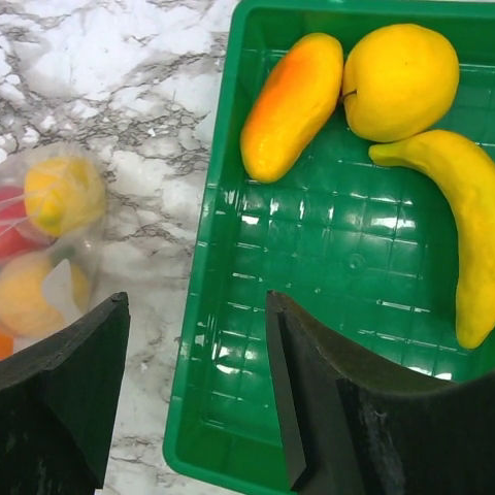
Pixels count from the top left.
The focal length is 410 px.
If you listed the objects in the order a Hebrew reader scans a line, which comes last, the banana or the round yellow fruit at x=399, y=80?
The round yellow fruit
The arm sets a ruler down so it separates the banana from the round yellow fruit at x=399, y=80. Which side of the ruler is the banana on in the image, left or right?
Right
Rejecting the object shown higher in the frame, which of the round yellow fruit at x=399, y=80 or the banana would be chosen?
The banana
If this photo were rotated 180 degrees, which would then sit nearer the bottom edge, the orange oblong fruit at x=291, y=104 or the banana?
The orange oblong fruit
